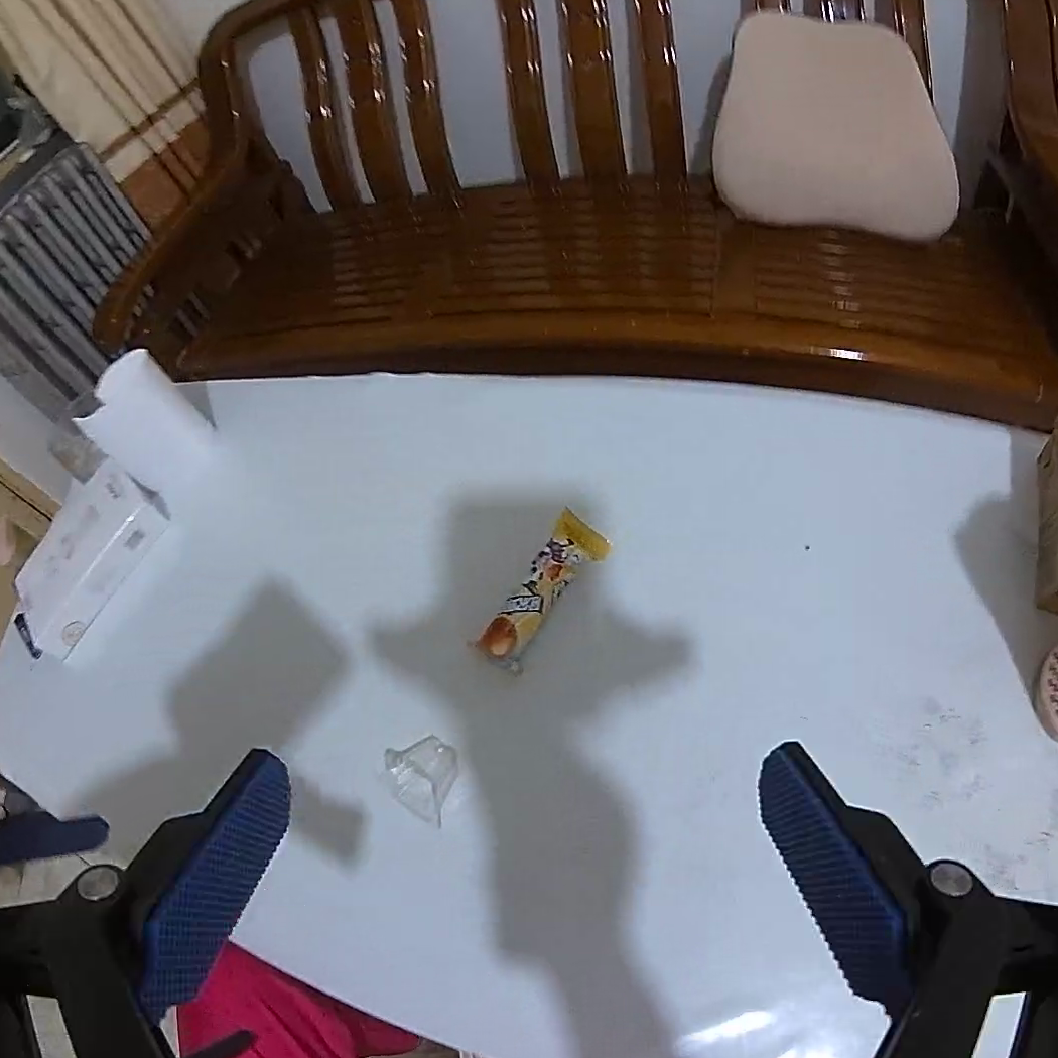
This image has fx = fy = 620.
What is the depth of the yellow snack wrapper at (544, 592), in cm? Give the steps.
Real size ≈ 10.0 cm
Edges: (499, 662), (589, 526)
Apparent size = √((589 − 499)² + (662 − 526)²) = 163 px
Distance = focal length × real size ÷ apparent size = 620 × 10.0 ÷ 163 = 38.0 cm
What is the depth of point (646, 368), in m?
0.812
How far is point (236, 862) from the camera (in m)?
0.087
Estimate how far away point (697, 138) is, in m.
0.900
